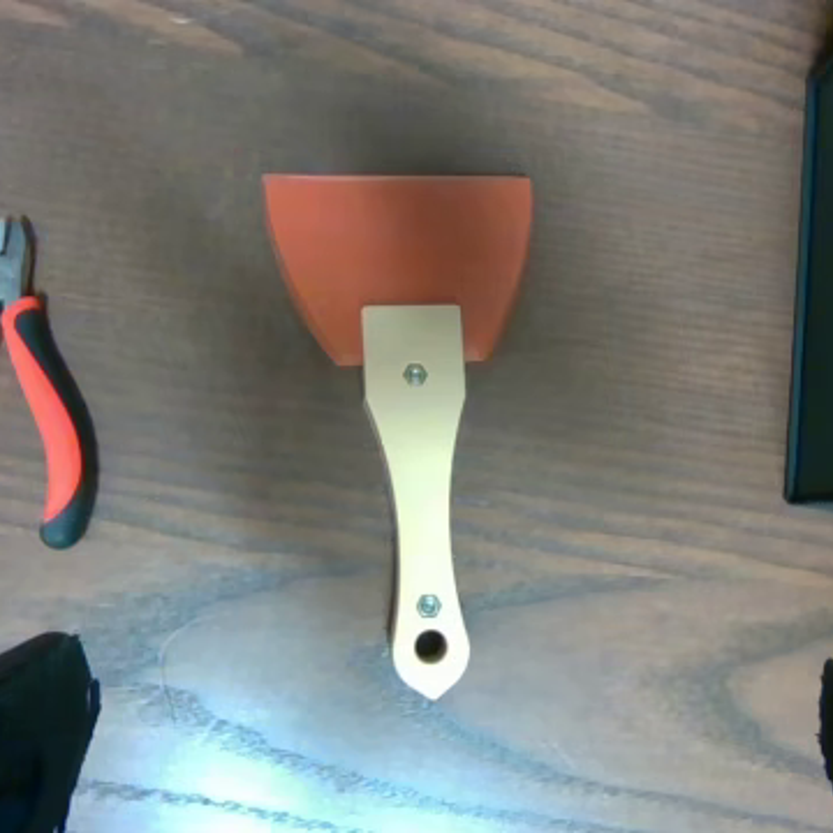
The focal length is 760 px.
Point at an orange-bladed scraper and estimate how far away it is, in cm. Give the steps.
Pixel: (401, 246)
Opposite edges: (397, 177), (397, 669)
Span in the image = 669 − 177 = 492 px
True span ≈ 16.9 cm
Distance = focal length × true span / span in the image = 760 × 16.9 / 492 = 26.1 cm
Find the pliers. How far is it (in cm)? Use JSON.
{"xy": [5, 301], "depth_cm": 24.1}
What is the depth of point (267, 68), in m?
0.277
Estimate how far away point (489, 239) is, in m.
0.270
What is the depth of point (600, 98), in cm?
29.6
